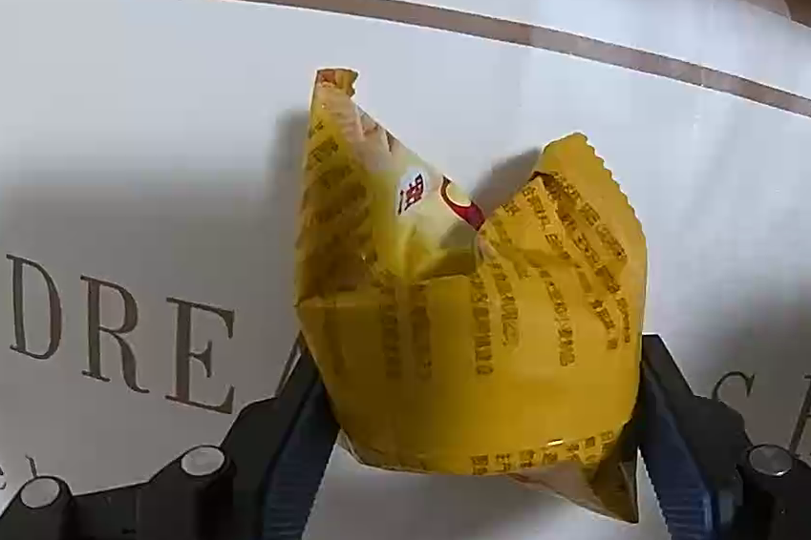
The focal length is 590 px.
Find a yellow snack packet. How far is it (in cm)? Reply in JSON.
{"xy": [469, 342], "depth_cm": 8.5}
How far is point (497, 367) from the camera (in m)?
0.08
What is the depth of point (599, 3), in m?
0.13
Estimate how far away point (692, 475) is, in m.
0.07
